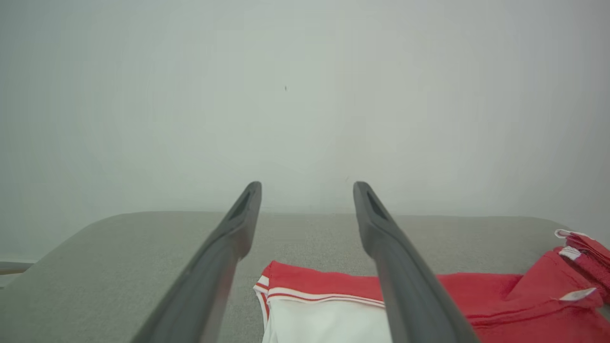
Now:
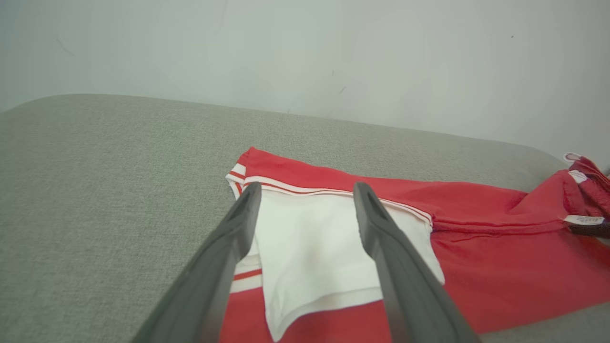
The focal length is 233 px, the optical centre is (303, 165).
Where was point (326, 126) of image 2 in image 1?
[334, 225]
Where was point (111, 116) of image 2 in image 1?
[161, 235]
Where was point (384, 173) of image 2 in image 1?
hidden
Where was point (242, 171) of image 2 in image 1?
[266, 283]
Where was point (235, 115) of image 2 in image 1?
[258, 223]
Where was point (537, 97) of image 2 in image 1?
[530, 168]
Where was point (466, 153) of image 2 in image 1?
[465, 237]
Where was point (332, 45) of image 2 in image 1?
[334, 152]
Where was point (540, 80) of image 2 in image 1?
[526, 154]
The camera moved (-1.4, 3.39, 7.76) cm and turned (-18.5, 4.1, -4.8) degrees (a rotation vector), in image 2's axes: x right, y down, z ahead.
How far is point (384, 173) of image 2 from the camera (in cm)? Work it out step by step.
Match in image 1: hidden, so can't triangulate
Estimated depth ≈ 27.5 cm
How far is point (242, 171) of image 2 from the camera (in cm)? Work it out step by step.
Match in image 1: (266, 283)
Lens distortion: small
Without the rotation = (266, 283) rotated by (18.5, -4.1, 4.8) degrees = (247, 197)
Parallax in y = 197 − 171 = 26 px
Pixels from centre = 197 − 165 = 32 px
Depth = (focal length × move down − pixels from centre × move ahead) / parallax = (233 × 3.39 − 32 × 7.76) / 26 = (789.87 − 248.32) / 26 = 541.55 / 26 = 20.8 cm
